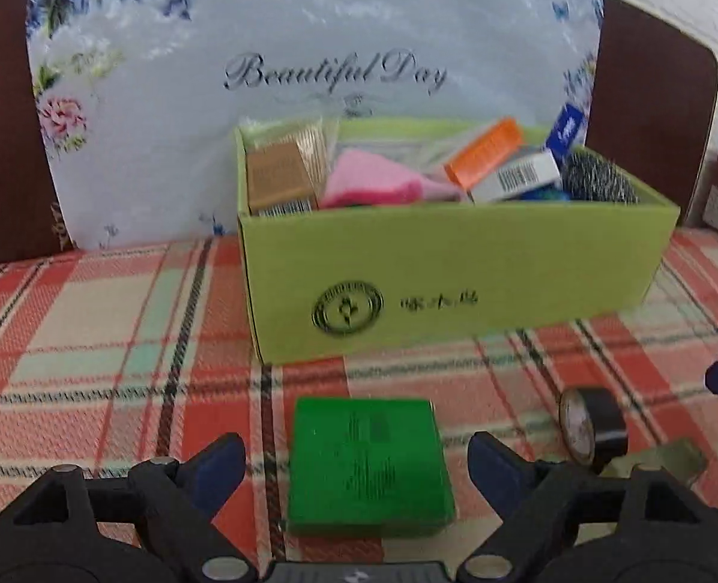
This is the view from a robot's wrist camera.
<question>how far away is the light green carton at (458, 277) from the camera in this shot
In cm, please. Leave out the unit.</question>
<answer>22.8</answer>
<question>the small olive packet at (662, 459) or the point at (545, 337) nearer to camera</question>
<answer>small olive packet at (662, 459)</answer>
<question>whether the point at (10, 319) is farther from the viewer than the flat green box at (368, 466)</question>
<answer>yes</answer>
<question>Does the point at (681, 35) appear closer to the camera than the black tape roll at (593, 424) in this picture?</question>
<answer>no</answer>
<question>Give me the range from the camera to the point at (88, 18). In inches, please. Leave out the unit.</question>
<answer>9.5</answer>
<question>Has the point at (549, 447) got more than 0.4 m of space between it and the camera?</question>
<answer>no</answer>
